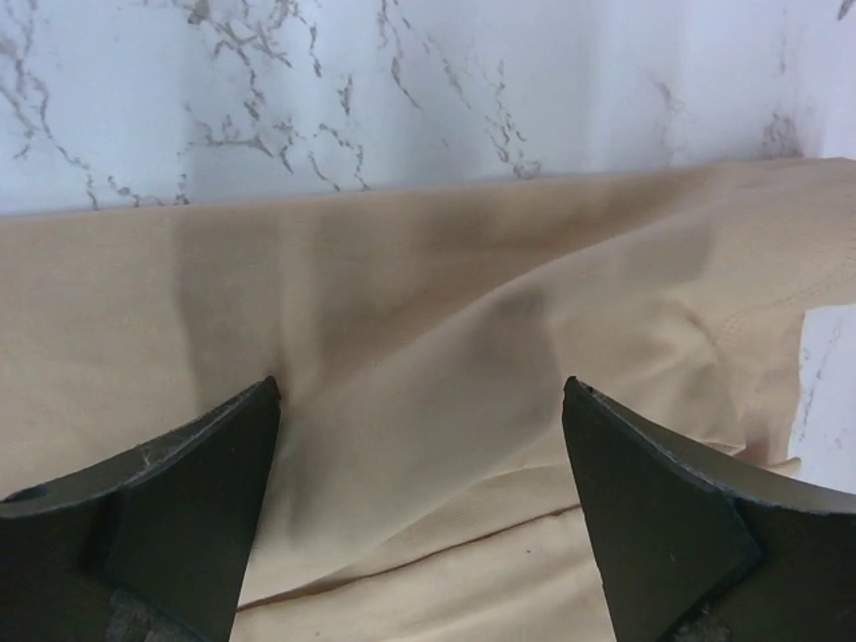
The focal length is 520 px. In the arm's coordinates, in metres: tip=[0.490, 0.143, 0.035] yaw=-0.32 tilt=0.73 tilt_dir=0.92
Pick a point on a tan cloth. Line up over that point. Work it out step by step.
Tan cloth: at (420, 321)
Where the gripper would land: (418, 395)
Gap right in the picture: about 0.003 m
Gap up in the picture: about 0.019 m
Picture right, in the arm's axes = (cos(yaw), sin(yaw)) = (cos(-0.32), sin(-0.32)) = (0.949, -0.315)
Picture up, in the arm's axes = (-sin(yaw), cos(yaw)) = (0.315, 0.949)
Move = gap right * picture right + gap up * picture up = 0.003 * (0.949, -0.315) + 0.019 * (0.315, 0.949) = (0.009, 0.017) m
Target = tip + move = (0.490, 0.143) + (0.009, 0.017) = (0.499, 0.160) m
Distance to move = sqrt(0.009^2 + 0.017^2) = 0.019 m
Lined up before moving (within 0.02 m)? 0.019 < 0.02, so yes
